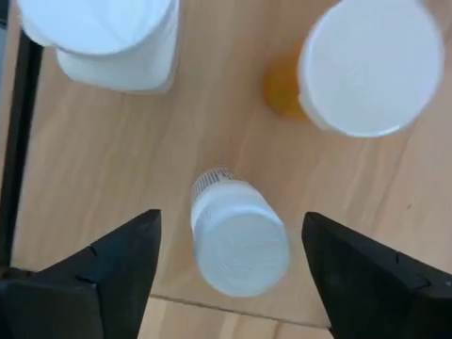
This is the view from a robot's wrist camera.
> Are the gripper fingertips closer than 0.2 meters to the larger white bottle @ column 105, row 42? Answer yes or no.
yes
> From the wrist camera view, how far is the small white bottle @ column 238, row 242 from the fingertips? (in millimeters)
About 6 millimeters from the small white bottle @ column 238, row 242.
